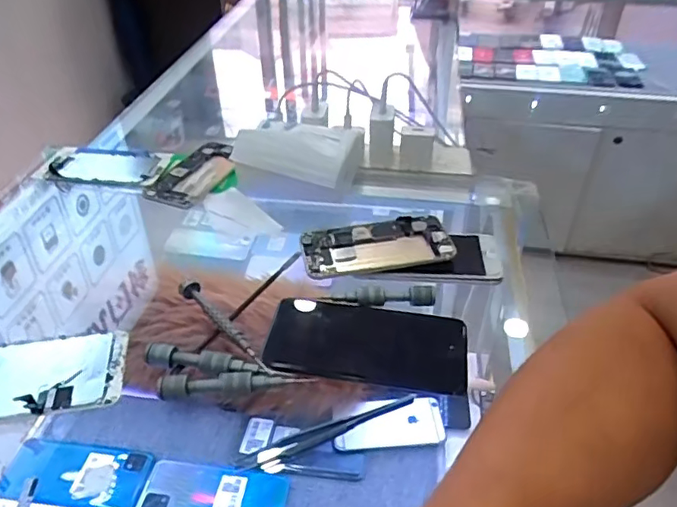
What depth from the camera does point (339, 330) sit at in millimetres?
440

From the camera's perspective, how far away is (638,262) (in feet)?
6.09

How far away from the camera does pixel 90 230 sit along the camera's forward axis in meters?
2.20

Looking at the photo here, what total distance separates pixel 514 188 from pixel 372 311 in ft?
0.92

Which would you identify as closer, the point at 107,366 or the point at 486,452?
the point at 486,452

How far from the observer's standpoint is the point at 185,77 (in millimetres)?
2162

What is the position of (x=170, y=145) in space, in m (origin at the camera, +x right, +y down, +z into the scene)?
(-0.694, -0.447, 2.319)

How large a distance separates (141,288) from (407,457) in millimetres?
2245

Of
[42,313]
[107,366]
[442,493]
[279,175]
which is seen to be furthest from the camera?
[42,313]

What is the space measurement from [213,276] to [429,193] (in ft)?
0.99

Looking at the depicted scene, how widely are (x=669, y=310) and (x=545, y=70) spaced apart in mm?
1606

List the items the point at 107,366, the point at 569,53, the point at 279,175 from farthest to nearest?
the point at 569,53, the point at 279,175, the point at 107,366

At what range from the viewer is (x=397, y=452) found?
66.5cm

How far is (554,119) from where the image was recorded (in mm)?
1642

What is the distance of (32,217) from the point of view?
1.89m

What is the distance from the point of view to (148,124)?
223.9cm

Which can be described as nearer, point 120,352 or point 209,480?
point 120,352

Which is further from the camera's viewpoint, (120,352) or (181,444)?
(181,444)

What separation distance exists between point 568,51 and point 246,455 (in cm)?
167.5

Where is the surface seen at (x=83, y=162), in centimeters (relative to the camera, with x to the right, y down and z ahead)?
(-30.0, -10.7, 66.0)

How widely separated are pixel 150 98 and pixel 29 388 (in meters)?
2.12

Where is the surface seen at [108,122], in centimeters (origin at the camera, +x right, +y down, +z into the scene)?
(-91.0, -51.9, 222.5)

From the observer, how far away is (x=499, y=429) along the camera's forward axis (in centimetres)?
31.6
